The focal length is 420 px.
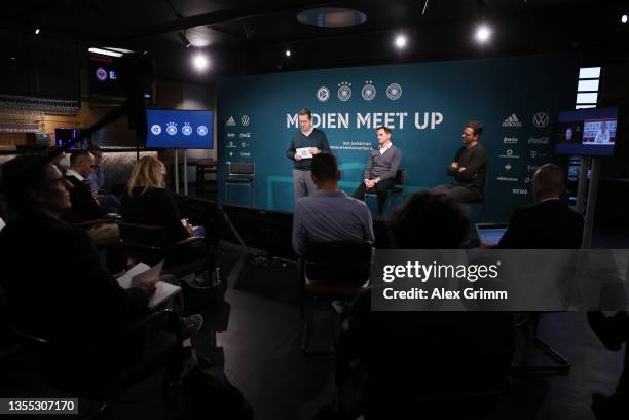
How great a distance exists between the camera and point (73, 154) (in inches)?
151

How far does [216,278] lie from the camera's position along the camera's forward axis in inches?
150

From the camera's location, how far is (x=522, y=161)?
19.8ft

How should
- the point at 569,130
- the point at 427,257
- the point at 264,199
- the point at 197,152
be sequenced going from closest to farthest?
the point at 427,257 < the point at 569,130 < the point at 264,199 < the point at 197,152

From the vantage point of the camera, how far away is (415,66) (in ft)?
21.8

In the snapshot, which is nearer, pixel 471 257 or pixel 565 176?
pixel 471 257

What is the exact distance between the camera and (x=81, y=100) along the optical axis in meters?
9.51

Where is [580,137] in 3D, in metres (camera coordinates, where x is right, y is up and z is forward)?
(3.14, 0.86, 4.97)

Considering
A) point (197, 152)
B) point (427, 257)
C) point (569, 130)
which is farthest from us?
point (197, 152)

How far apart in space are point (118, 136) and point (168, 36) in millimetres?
2803

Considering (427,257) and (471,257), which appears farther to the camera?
(471,257)

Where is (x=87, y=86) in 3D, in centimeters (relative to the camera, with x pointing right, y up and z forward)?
(-511, 277, 948)

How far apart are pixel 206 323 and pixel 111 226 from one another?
3.43ft

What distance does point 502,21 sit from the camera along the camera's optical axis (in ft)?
26.2

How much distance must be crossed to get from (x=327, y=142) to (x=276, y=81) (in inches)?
73.7

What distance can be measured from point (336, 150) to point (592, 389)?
5.50m

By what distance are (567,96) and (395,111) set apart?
7.90ft

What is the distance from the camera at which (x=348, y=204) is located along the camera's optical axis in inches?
108

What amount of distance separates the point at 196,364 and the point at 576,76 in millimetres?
6029

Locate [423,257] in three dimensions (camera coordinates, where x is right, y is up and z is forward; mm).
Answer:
(403, -176, 1549)

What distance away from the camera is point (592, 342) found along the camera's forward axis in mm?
3002

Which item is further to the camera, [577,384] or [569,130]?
[569,130]

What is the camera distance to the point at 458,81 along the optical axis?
20.9 feet
